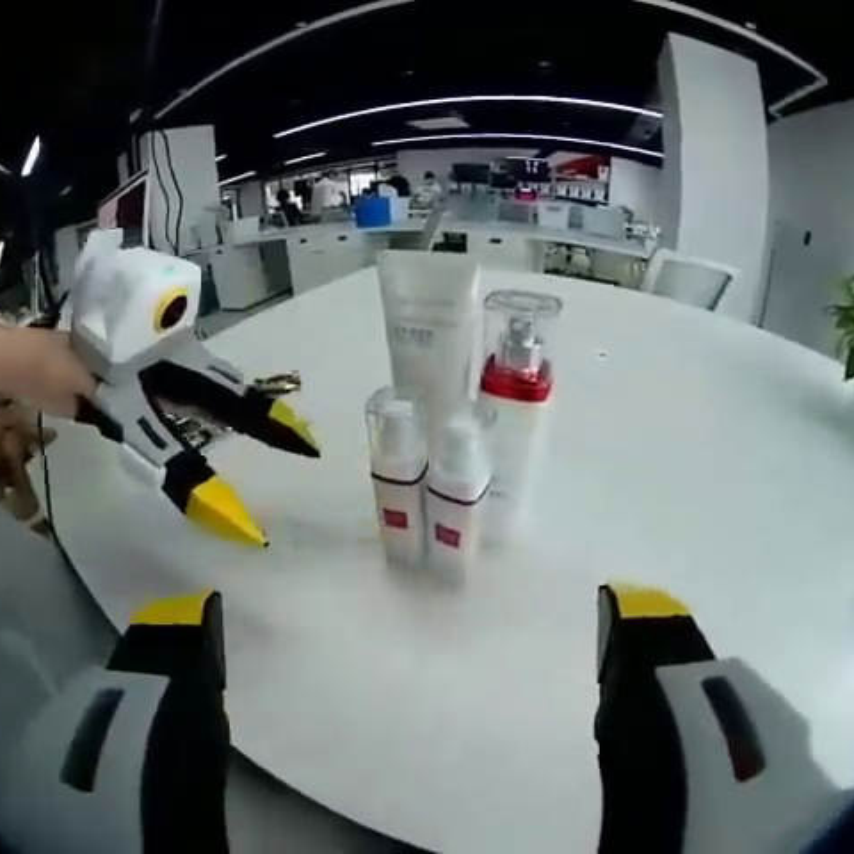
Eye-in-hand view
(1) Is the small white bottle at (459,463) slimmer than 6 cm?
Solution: yes
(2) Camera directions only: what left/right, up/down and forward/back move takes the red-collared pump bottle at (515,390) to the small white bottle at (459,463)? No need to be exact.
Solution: left 3 cm / down 4 cm / back 1 cm
